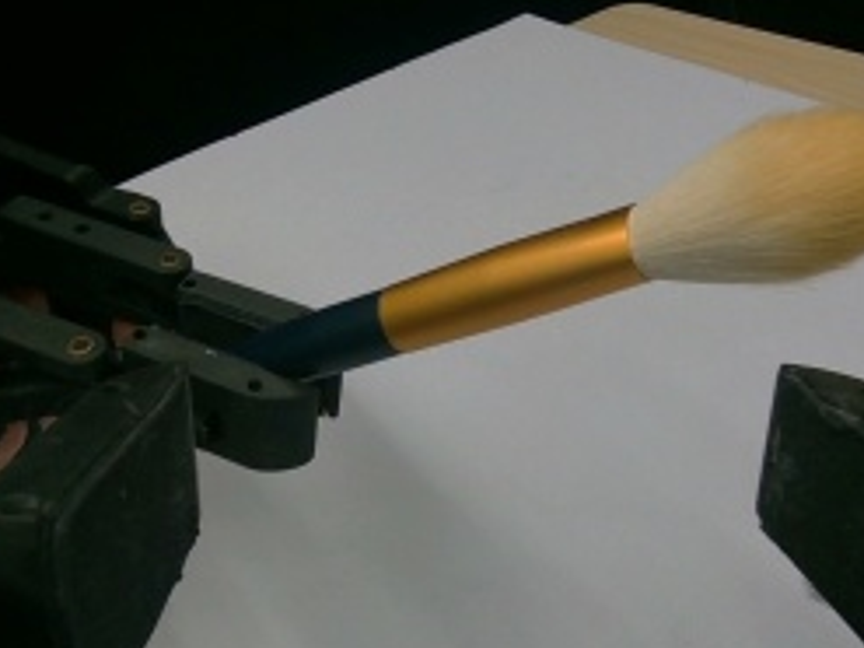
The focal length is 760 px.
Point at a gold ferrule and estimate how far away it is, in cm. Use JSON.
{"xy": [564, 264], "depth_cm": 11.4}
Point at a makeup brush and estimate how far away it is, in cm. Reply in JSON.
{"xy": [802, 194], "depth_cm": 9.0}
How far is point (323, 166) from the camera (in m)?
0.448
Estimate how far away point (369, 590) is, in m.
0.234
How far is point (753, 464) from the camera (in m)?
0.241
